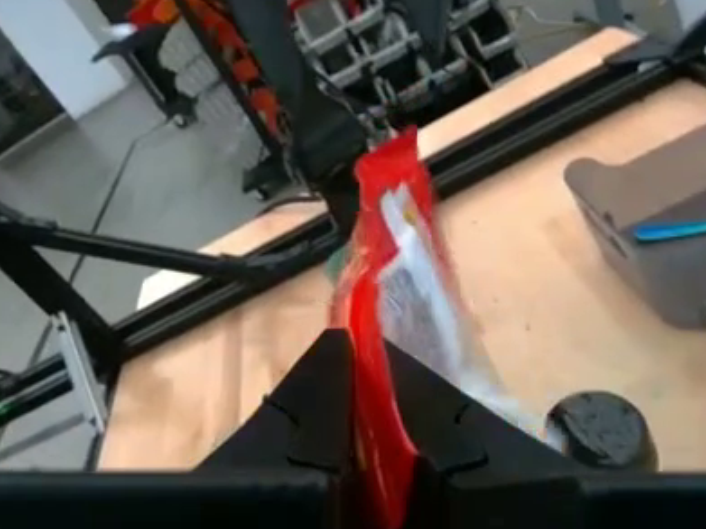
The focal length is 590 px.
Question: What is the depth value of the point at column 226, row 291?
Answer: I'd say 711 mm.

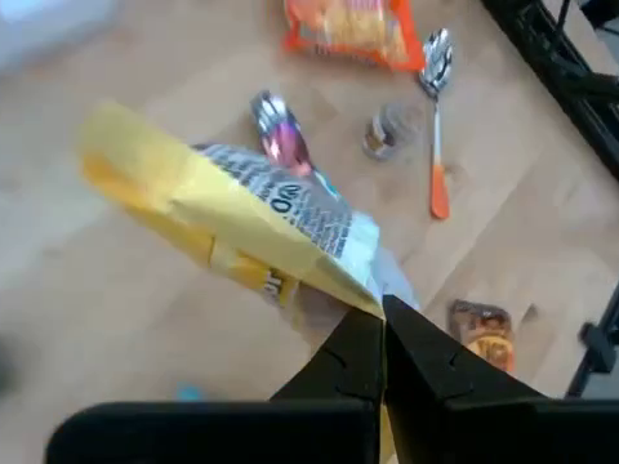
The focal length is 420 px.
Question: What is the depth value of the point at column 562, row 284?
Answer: I'd say 457 mm.

